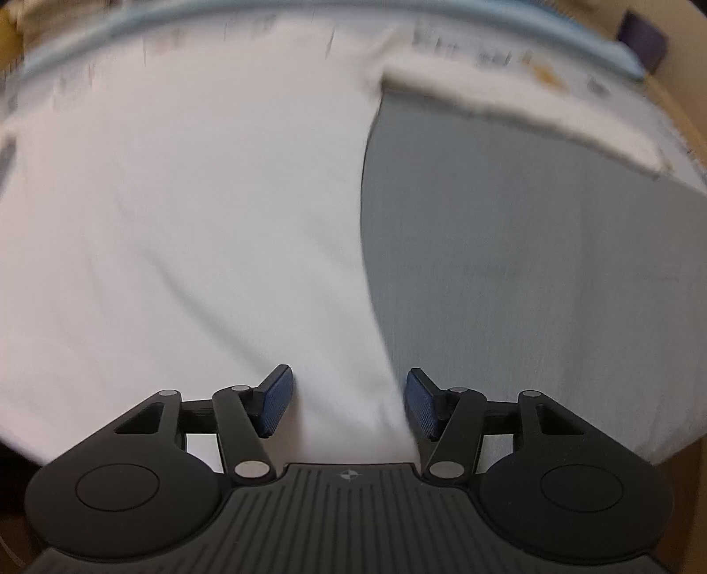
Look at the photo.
1. Range to the spot at (332, 395)?
A: 1.1 inches
B: 6.7 inches
C: 2.1 inches
D: 3.7 inches
B
2. Verify: the spot at (284, 142) has smaller depth from the camera than the spot at (282, 264).
A: Yes
B: No
B
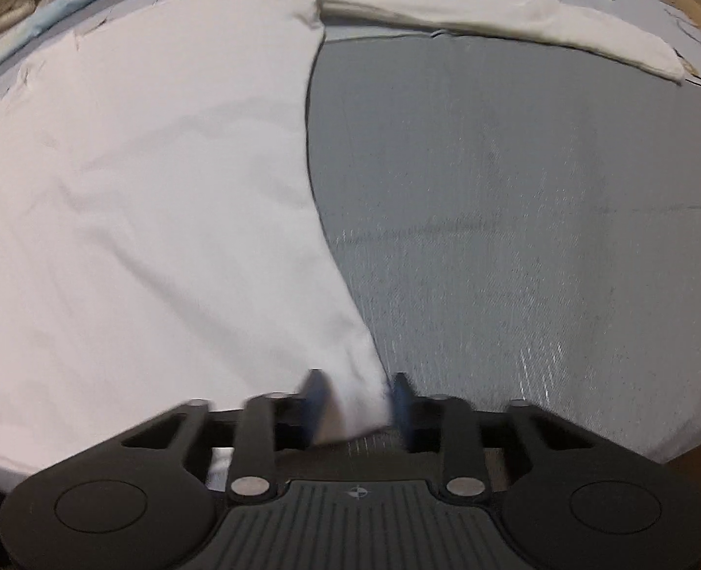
3. Range to the spot at (598, 339)?
A: 6.4 inches
B: 20.5 inches
C: 11.5 inches
A
4. Verify: the spot at (500, 31) has smaller depth from the camera than the spot at (139, 413).
A: No
B: Yes
A
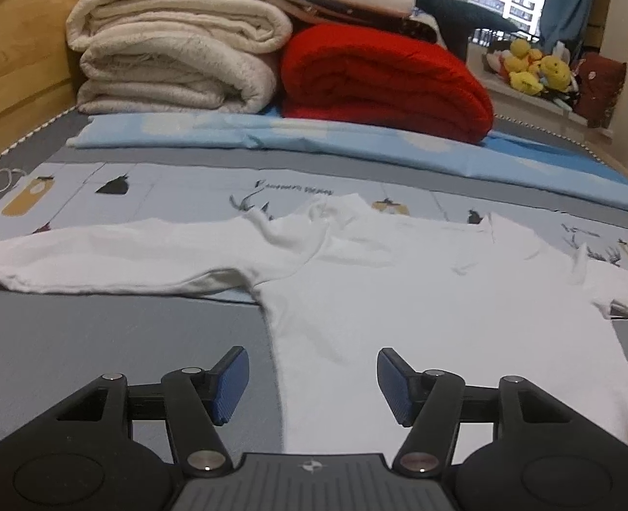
5. Range to the spot at (243, 335)?
A: 3.8 inches
B: 8.9 inches
C: 13.5 inches
D: 5.9 inches
C
6. Verify: the spot at (602, 156) has smaller depth from the camera than the spot at (161, 135).
A: No
B: Yes
A
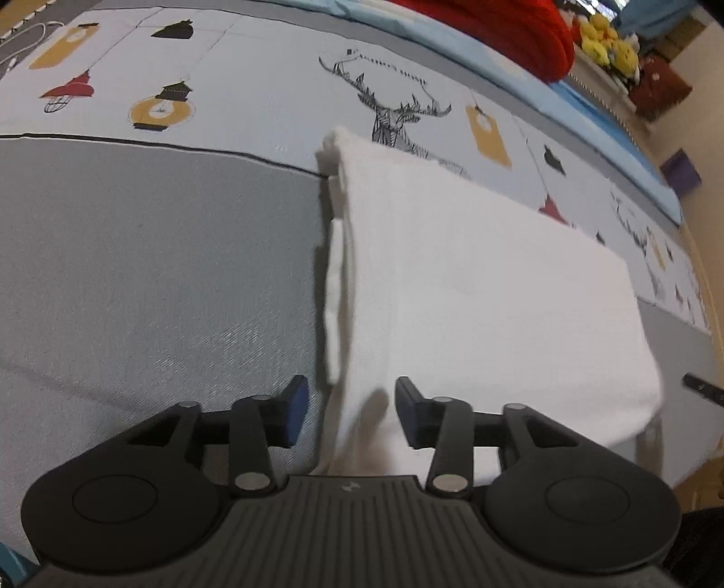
7. Range to the spot at (250, 394)?
A: 7.5 inches
B: 19.2 inches
C: 12.0 inches
D: 30.6 inches
A
8. Verify: the spot at (494, 155) has smaller depth from the camera than the spot at (146, 96).
A: Yes
B: No
B
